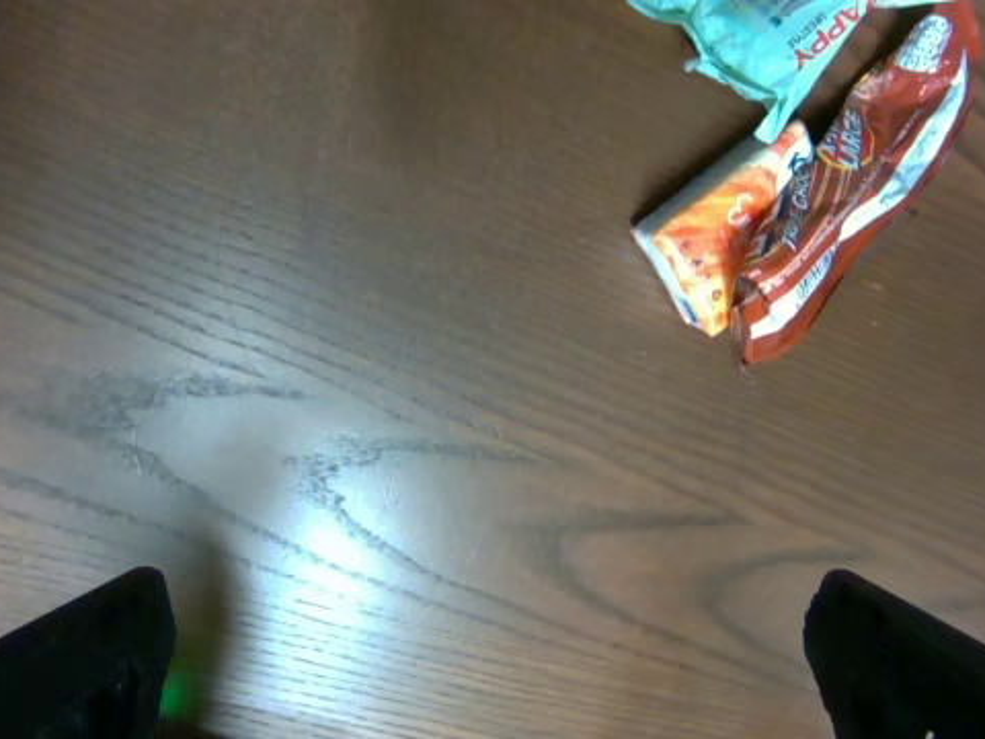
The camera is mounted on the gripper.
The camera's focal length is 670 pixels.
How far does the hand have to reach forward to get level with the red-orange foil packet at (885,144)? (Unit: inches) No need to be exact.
approx. 8 in
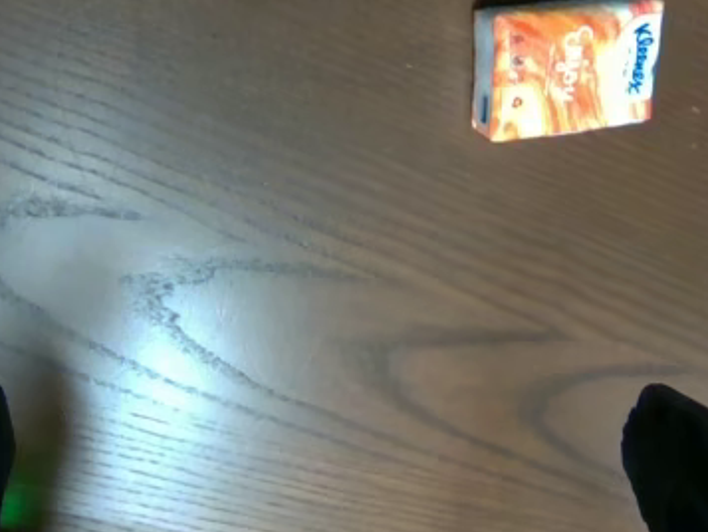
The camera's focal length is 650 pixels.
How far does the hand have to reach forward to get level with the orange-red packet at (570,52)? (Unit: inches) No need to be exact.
approx. 7 in
